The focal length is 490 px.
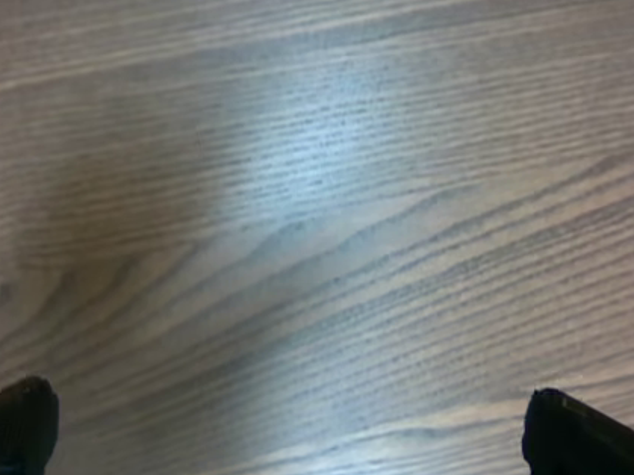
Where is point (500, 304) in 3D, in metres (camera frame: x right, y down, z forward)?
(0.100, 0.037, 0.275)

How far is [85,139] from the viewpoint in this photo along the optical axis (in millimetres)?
230

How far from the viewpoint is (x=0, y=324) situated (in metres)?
0.231

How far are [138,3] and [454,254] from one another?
203 mm

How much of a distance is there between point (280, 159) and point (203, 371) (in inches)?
4.54

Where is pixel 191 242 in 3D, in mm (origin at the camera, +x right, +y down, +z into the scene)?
(-63, 3, 243)

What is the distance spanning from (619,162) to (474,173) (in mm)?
86

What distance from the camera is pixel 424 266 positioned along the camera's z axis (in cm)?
26.5

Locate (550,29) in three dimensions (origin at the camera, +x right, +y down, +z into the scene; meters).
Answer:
(0.123, -0.110, 0.264)

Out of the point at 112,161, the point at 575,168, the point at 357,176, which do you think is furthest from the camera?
the point at 575,168

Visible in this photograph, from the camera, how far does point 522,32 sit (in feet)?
0.857

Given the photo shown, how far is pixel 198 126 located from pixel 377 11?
10.7cm

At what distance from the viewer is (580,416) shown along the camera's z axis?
0.082m

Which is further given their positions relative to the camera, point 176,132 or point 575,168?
point 575,168

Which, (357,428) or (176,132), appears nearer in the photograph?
(176,132)

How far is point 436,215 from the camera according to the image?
263 mm

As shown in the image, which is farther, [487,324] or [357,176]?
[487,324]

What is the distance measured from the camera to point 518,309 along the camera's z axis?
277mm

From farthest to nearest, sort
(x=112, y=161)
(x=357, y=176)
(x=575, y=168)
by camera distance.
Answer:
(x=575, y=168) → (x=357, y=176) → (x=112, y=161)

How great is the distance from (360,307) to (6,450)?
0.198m

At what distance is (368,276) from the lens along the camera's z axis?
0.855ft

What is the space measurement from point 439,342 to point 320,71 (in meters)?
0.157

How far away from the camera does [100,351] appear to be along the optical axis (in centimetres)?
24.1
